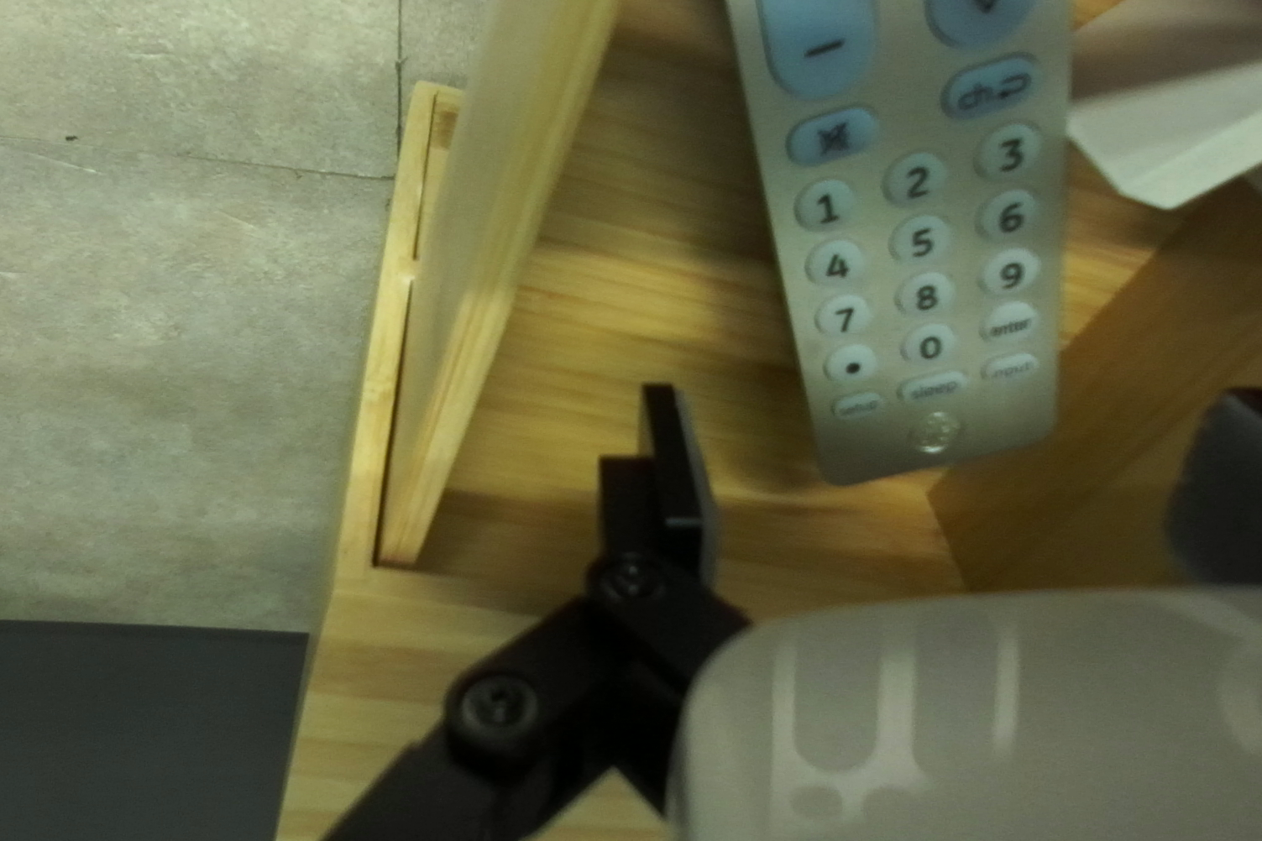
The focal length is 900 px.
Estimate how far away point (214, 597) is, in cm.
46.3
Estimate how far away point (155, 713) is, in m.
0.48
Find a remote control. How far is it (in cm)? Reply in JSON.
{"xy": [901, 30], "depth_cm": 12.8}
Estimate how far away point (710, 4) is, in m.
0.14
